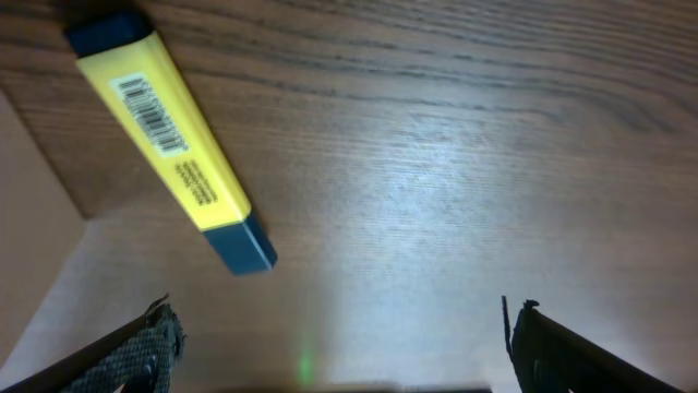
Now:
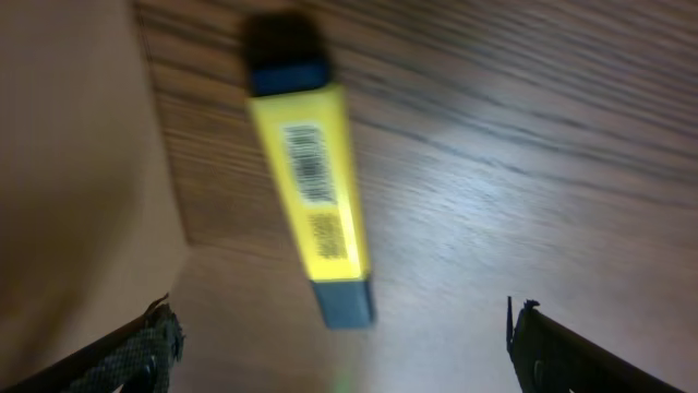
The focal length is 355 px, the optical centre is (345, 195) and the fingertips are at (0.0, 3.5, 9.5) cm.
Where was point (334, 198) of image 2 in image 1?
[184, 143]
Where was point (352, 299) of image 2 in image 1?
[246, 243]
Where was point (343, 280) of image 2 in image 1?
[226, 224]
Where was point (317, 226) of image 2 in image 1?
[184, 175]
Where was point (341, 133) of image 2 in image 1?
[169, 79]
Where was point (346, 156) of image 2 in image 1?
[183, 102]
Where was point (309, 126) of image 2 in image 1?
[135, 77]
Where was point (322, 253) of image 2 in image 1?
[197, 202]
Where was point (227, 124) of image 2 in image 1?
[77, 93]
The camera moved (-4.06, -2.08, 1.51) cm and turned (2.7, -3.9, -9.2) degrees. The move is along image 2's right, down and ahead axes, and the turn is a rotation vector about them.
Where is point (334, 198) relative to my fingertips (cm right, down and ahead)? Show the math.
Same point in image 1: (184, 143)
Lens distortion: small
With the camera's turn undone = (184, 143) rotated by (-2.7, 3.9, 9.2) degrees = (222, 139)
Shift in x = 222 - 334 = -112 px
Pixels from centre = 222 - 345 = -123 px
Depth = (focal length * move right - pixels from centre * move ahead) / shift = (355 * (-4.06) - (-123) * 1.51) / (-112) = (-1441.3 - (-185.73)) / (-112) = -1255.57 / (-112) = 11.2 cm
Right of the camera = (x - centre x) * depth / focal length = (334 - 345) * 11.2 / 355 = -0.3 cm
Down from the camera = (y - centre y) * depth / focal length = (198 - 195) * 11.2 / 355 = 0.1 cm
Offset = (right, down, depth) - fingertips = (-0.3, 0.1, 11.2) - (0.0, 3.5, 9.5) = (-0.3, -3.4, 1.7) cm
Between the fingers? no
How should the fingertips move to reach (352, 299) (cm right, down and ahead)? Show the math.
Same point in image 1: (246, 243)
Lens distortion: small
With the camera's turn undone = (246, 243) rotated by (-2.7, 3.9, 9.2) degrees = (263, 245)
Shift in x = 263 - 352 = -89 px
Pixels from centre = 263 - 345 = -82 px
Depth = (focal length * move right - pixels from centre * move ahead) / shift = (355 * (-4.06) - (-82) * 1.51) / (-89) = (-1441.3 - (-123.82)) / (-89) = -1317.48 / (-89) = 14.8 cm
Right of the camera = (x - centre x) * depth / focal length = (352 - 345) * 14.8 / 355 = 0.3 cm
Down from the camera = (y - centre y) * depth / focal length = (299 - 195) * 14.8 / 355 = 4.3 cm
Offset = (right, down, depth) - fingertips = (0.3, 4.3, 14.8) - (0.0, 3.5, 9.5) = (0.3, 0.8, 5.3) cm
Between the fingers? no
